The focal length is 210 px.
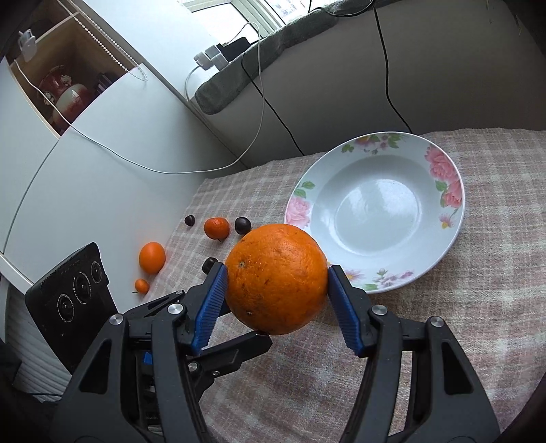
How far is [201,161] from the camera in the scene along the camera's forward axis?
1.826ft

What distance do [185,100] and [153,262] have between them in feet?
1.453

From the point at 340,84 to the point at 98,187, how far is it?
1.784ft

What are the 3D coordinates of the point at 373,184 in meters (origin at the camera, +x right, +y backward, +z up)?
(0.107, -0.208, 0.033)

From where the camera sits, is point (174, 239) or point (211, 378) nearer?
point (211, 378)

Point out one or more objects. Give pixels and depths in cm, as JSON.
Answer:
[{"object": "orange", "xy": [276, 277], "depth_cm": 10.4}]

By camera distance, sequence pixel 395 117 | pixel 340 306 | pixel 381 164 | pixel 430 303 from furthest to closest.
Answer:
pixel 395 117, pixel 381 164, pixel 430 303, pixel 340 306

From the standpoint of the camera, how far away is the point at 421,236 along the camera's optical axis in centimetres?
13.9

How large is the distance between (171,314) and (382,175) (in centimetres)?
22.3

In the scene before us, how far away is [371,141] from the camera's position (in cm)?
21.2

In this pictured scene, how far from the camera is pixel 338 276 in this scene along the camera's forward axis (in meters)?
0.102

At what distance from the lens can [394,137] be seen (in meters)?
0.193

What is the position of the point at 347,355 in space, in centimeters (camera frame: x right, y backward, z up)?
(5.8, -13.1, -11.0)

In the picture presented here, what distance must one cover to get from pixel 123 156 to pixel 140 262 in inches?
10.00

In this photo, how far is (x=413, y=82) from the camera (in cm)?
23.6

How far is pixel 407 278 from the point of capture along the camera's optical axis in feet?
0.374

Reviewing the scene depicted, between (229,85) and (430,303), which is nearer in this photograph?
(430,303)

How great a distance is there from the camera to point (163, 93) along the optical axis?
1.485 feet
